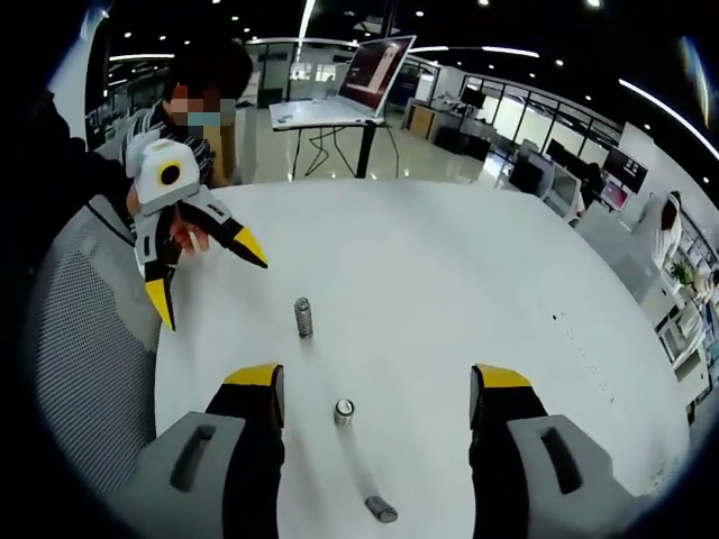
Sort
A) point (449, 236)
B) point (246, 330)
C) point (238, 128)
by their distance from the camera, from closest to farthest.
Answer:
point (246, 330), point (449, 236), point (238, 128)

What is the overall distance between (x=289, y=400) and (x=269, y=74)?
16.905 feet

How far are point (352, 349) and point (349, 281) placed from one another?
10.3 centimetres

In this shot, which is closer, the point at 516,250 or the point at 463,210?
the point at 516,250

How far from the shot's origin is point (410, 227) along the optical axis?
1.472 feet

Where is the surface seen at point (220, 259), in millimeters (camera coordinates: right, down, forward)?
(-222, -9, 309)

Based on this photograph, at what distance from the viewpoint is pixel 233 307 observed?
0.256 meters

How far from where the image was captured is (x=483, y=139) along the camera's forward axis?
396.1 cm

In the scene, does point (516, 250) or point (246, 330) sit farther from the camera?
point (516, 250)

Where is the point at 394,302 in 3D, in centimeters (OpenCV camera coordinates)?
(3.4, 4.7, 30.5)

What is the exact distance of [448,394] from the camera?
21.9 cm

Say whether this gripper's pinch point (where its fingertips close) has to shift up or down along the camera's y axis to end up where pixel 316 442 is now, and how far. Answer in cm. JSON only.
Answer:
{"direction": "down", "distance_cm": 9.6}

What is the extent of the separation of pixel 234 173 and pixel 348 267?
204.1cm

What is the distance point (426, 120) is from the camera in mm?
4046

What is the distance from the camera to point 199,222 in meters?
0.220

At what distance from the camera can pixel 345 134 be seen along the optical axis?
311.5cm

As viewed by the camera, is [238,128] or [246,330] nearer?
[246,330]

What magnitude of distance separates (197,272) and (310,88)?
4.841 metres

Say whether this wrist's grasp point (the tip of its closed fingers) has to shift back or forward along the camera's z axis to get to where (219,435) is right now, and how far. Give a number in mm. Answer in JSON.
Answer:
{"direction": "back", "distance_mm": 78}

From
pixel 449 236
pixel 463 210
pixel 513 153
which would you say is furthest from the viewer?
pixel 513 153

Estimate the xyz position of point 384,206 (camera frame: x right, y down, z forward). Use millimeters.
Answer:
(35, -128, 494)

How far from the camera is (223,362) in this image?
0.204m

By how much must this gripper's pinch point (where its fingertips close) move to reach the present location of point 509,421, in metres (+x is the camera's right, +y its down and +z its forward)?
(0.043, -0.010, -0.069)

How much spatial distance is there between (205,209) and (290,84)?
4.894 m

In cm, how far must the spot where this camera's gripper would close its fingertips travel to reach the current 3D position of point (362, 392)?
10.7

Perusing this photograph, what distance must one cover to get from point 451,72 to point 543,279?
584.7 centimetres

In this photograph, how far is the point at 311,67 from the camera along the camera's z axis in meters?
3.300
